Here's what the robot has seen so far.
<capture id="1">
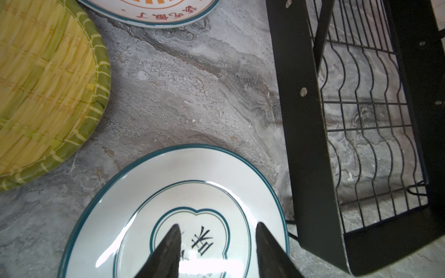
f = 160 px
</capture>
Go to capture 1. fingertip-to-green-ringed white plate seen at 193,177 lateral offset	left 1.0 inches
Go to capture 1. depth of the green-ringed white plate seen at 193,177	6.4 inches
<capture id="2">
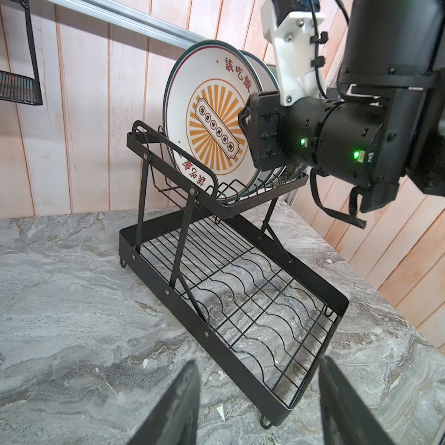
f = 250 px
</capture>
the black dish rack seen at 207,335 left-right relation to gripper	left
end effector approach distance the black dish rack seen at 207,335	8.3 inches
